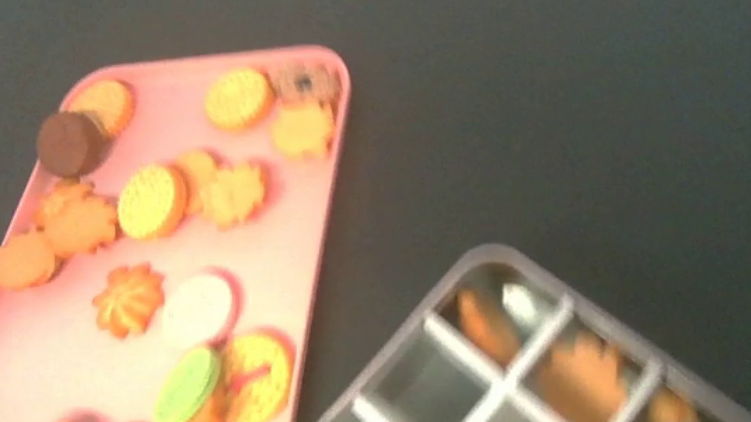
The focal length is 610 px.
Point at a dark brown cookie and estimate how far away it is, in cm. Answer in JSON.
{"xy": [72, 141], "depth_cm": 39.5}
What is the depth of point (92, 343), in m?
0.350
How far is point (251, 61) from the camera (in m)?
0.416
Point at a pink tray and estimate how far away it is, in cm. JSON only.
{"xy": [42, 369], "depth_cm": 34.9}
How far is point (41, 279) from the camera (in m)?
0.364
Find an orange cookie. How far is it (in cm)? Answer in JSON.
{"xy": [130, 298], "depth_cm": 34.6}
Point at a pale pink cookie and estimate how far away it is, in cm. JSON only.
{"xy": [200, 303], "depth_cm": 34.0}
